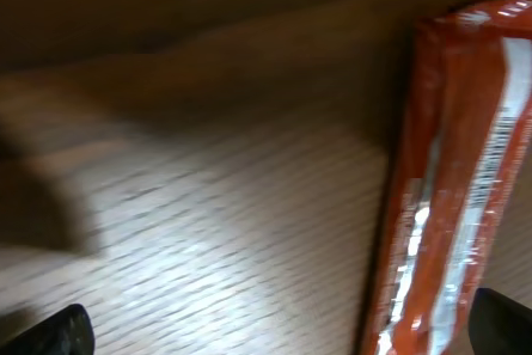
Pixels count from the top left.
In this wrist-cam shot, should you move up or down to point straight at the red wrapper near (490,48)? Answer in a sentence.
For the fingers to point right at the red wrapper near (490,48), the wrist-cam view says move up.

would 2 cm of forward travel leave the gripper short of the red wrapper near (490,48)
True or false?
True

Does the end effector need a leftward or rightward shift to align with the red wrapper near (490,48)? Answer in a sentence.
To bring the tool in line with the red wrapper near (490,48), nudge it right.

